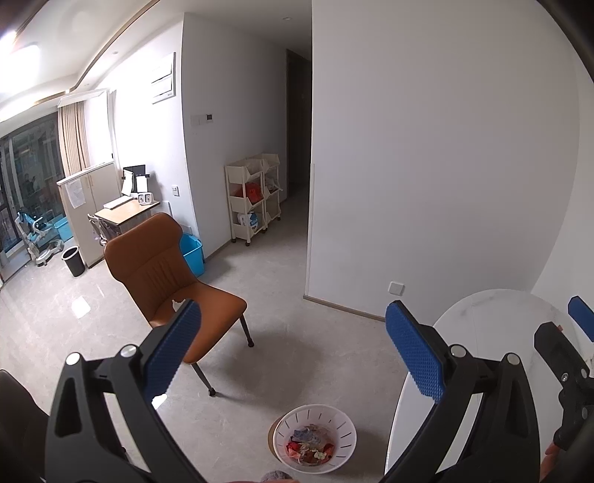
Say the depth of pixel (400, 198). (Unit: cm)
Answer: 109.1
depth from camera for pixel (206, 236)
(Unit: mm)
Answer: 2088
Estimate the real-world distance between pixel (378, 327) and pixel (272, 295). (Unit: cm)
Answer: 85.3
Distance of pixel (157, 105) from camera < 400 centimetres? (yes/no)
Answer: yes
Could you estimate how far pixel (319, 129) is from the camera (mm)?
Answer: 1103
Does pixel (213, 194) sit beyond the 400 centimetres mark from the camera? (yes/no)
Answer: no
